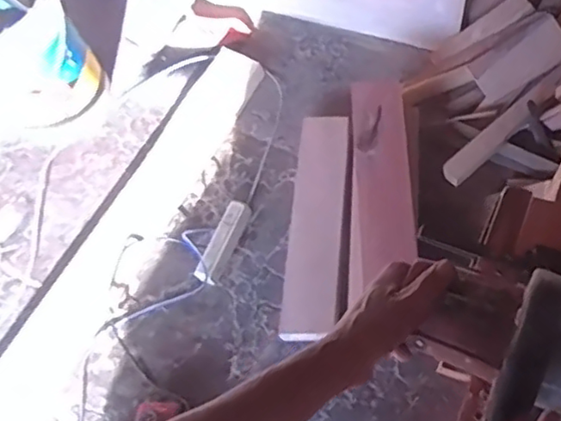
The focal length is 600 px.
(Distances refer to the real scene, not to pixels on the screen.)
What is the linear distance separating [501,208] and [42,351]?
3.699ft

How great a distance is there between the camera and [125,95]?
1754 millimetres

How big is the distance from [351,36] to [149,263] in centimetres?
82.9

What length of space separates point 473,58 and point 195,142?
2.482 feet

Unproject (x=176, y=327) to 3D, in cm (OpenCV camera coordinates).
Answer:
(-22.1, 26.7, 147.4)

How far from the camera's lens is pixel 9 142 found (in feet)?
5.704

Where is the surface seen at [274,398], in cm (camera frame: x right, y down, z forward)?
(-0.2, 14.8, 48.9)

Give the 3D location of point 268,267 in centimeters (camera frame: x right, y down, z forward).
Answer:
(-1.8, 13.6, 148.9)

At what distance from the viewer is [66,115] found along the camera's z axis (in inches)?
66.94

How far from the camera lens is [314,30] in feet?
5.727

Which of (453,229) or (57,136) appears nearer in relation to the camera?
(453,229)

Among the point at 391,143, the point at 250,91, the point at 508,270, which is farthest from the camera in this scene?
the point at 250,91

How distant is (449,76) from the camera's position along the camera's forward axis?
58.78 inches

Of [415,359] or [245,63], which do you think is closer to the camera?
[415,359]

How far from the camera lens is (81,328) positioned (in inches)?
58.19

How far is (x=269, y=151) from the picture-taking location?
1.595 metres

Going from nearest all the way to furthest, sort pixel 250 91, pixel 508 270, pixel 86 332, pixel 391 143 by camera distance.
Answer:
1. pixel 508 270
2. pixel 391 143
3. pixel 86 332
4. pixel 250 91

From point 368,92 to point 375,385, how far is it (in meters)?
0.681

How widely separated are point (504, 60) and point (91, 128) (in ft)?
3.687

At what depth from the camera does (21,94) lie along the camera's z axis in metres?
1.613

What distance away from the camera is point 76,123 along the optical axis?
174.7 centimetres

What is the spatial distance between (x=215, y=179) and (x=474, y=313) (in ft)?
3.774

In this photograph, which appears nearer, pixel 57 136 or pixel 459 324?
pixel 459 324
